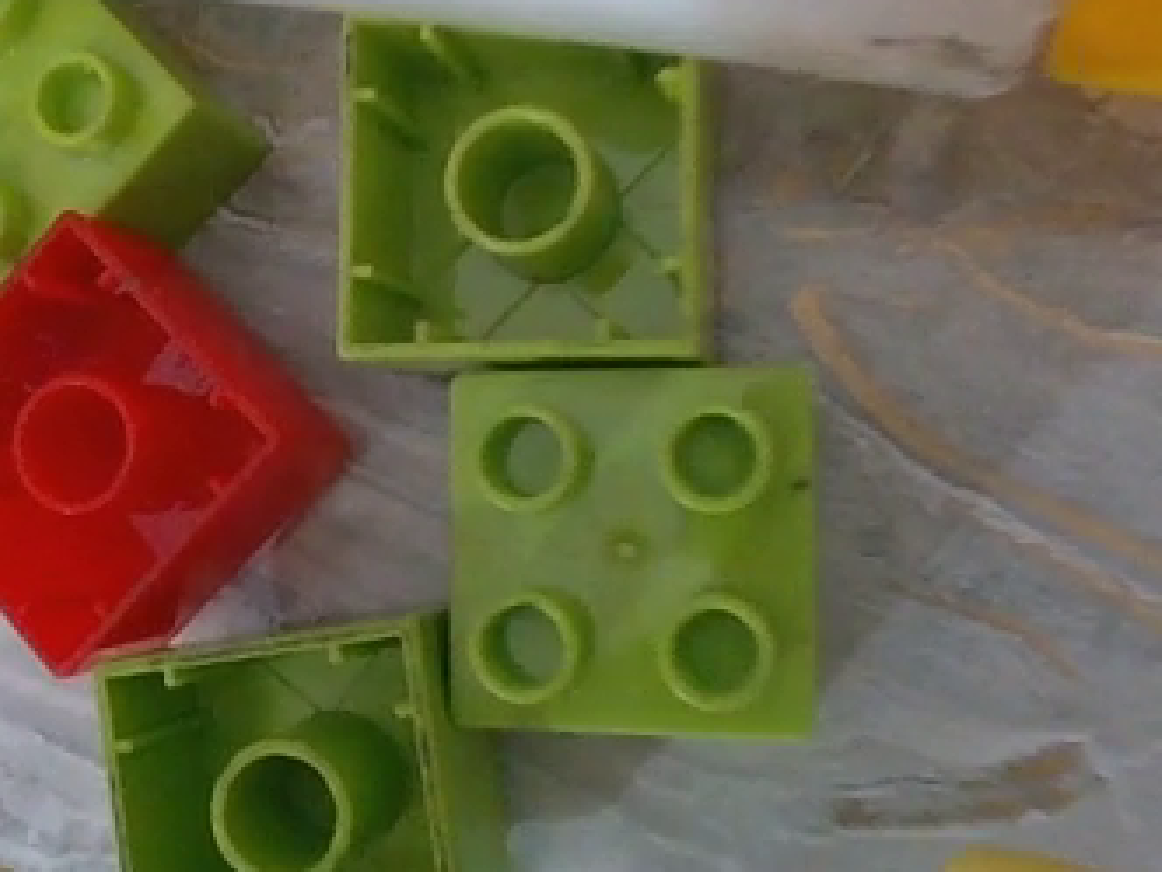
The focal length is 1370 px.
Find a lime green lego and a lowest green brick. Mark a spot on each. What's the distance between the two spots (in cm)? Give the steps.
Lime green lego: pixel (15, 103), depth ≈ 13.6 cm
Lowest green brick: pixel (309, 821), depth ≈ 12.9 cm
Difference in the image plane ≈ 7.6 cm
Depth difference = 13.6 - 12.9 = 0.7 cm
Total distance = sqrt(difference in the image plane^2 + depth difference^2) = sqrt(7.6^2 + 0.7^2) = 7.6 cm
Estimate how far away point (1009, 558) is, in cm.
12.8
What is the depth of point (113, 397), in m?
0.127
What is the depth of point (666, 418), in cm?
11.7
